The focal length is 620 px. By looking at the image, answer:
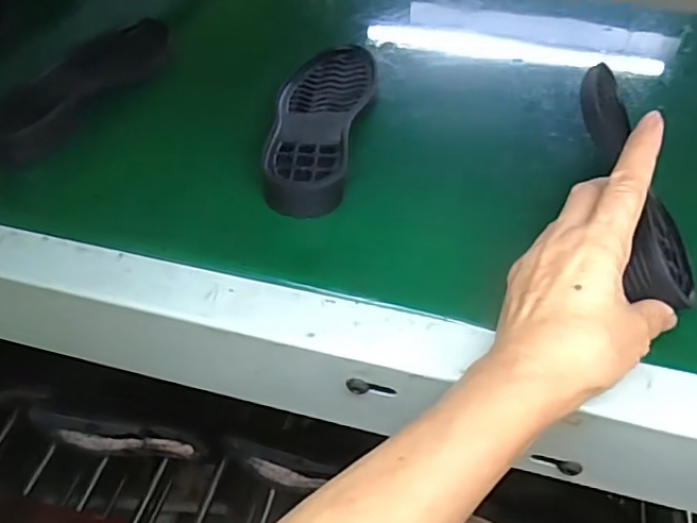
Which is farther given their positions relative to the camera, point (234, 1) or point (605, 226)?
point (234, 1)

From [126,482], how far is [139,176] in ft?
1.56

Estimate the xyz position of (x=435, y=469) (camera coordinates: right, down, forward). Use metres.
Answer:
(0.034, 0.082, 0.243)

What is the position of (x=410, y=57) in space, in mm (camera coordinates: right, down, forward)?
(57, -186, 565)

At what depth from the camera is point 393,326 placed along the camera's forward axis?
354 mm

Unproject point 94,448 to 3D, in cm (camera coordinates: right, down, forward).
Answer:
(-27.5, 20.1, 66.7)

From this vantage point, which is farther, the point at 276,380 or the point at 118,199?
the point at 118,199

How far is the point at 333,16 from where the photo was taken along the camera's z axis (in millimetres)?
908

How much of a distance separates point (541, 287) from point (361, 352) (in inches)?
4.04

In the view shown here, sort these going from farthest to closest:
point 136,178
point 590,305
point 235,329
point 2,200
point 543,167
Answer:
point 136,178 > point 2,200 > point 543,167 > point 235,329 > point 590,305

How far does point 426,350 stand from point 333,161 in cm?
16.0

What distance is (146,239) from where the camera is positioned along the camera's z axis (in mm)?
645

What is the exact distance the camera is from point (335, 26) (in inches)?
36.01

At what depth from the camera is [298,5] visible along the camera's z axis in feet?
2.91

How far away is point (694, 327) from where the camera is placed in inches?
17.13

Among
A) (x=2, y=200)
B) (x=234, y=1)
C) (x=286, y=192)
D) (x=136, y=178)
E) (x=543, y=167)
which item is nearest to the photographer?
(x=286, y=192)

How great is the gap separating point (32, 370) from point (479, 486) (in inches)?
23.78

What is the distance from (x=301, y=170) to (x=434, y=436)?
224 mm

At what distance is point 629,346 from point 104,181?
0.47 metres

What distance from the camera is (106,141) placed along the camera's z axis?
0.55 meters

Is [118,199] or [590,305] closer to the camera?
[590,305]

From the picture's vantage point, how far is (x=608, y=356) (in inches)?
11.40

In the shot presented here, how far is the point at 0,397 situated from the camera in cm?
68.9
